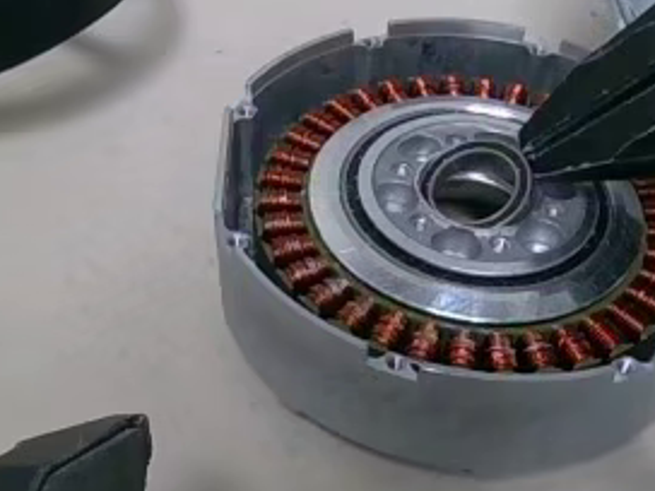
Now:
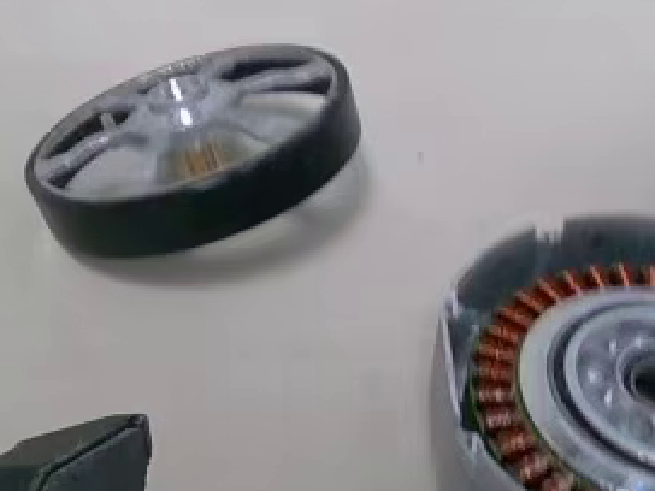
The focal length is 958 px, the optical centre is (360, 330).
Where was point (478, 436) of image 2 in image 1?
[268, 259]
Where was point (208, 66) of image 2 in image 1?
out of view
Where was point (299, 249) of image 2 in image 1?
[100, 91]
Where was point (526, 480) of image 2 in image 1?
[323, 302]
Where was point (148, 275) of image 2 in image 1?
out of view
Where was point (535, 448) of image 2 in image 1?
[335, 268]
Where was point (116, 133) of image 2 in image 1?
out of view
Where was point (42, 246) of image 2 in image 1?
out of view
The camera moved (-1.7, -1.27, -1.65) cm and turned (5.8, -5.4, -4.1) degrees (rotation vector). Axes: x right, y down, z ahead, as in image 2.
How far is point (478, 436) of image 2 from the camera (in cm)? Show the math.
Same point in image 1: (268, 259)
Lens distortion: small
With the camera's turn undone = (268, 259) rotated by (-5.8, 5.4, 4.1) degrees = (360, 353)
Shift in x = 360 - 478 = -118 px
Pixels from centre = 360 - 360 = 0 px
Depth = (focal length * move right - pixels from centre * move ahead) / shift = (958 * (-1.7) - 0 * (-1.65)) / (-118) = (-1628.6 - 0) / (-118) = -1628.6 / (-118) = 13.8 cm
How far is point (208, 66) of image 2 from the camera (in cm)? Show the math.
Same point in image 1: out of view, so can't triangulate
Estimated depth ≈ 22.0 cm
